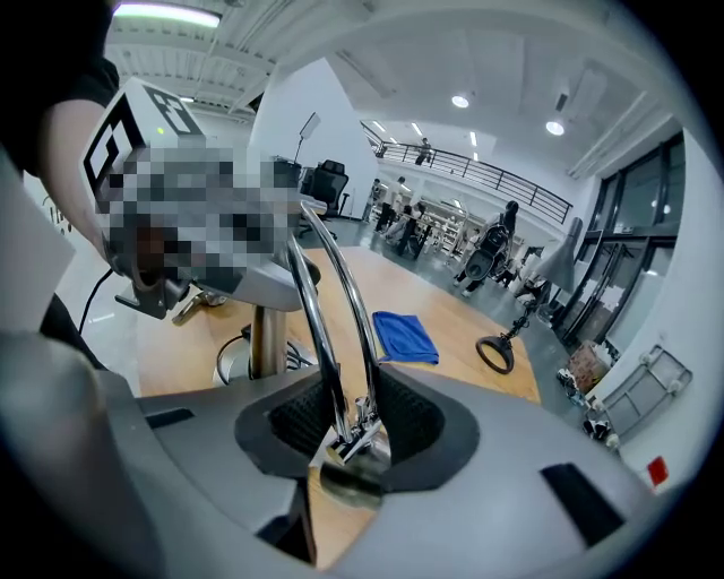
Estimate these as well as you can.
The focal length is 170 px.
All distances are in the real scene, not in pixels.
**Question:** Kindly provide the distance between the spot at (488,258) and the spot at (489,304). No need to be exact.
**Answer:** approximately 966 mm

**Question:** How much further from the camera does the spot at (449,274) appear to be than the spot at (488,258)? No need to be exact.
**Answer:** approximately 1138 mm

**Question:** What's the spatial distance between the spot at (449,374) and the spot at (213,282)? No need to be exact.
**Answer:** approximately 443 mm

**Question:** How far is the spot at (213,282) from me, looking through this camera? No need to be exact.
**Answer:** approximately 81 mm

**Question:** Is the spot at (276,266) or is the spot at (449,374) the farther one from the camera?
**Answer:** the spot at (449,374)

